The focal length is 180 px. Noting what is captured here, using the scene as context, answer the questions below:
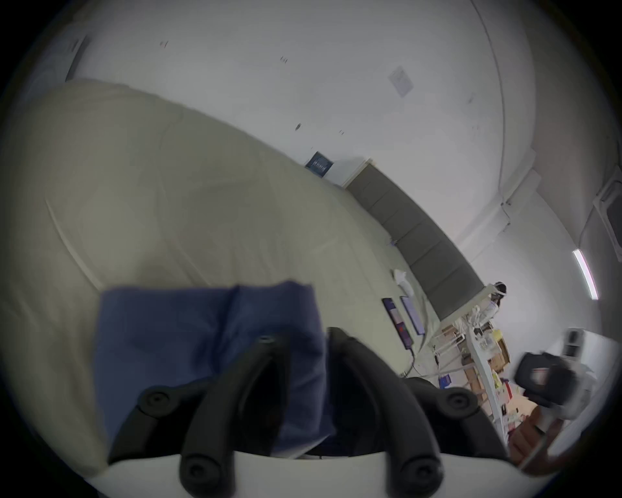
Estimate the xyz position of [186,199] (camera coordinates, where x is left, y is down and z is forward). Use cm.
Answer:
(19.0, -7.6, 23.2)

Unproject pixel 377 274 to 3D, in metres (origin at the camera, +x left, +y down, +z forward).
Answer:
(-0.228, 0.085, 0.602)

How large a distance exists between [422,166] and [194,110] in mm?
1955

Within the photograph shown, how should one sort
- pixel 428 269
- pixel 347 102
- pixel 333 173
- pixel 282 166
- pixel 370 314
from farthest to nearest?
pixel 333 173 > pixel 347 102 > pixel 428 269 > pixel 282 166 > pixel 370 314

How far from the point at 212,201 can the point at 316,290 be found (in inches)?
9.27

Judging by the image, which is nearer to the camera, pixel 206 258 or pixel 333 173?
pixel 206 258

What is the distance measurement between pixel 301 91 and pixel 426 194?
1.872 m

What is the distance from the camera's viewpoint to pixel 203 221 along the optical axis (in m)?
0.233

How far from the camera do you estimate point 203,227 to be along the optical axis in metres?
0.227

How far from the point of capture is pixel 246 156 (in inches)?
20.53

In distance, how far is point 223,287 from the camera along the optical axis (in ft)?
0.610

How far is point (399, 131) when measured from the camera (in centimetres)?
118.5

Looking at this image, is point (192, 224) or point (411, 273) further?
point (411, 273)

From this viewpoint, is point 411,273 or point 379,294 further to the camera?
point 411,273

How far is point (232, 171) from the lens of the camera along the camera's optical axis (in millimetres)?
391

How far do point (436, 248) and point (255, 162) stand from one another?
3.001 feet

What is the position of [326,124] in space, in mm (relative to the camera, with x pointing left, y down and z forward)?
(-98, -811, 1019)

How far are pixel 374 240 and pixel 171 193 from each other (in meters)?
0.824

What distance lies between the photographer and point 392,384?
0.170 ft

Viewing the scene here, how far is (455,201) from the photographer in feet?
7.563

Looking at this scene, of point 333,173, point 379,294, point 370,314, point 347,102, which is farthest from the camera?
point 333,173

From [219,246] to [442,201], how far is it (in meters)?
2.867

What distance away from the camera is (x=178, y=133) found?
1.091ft
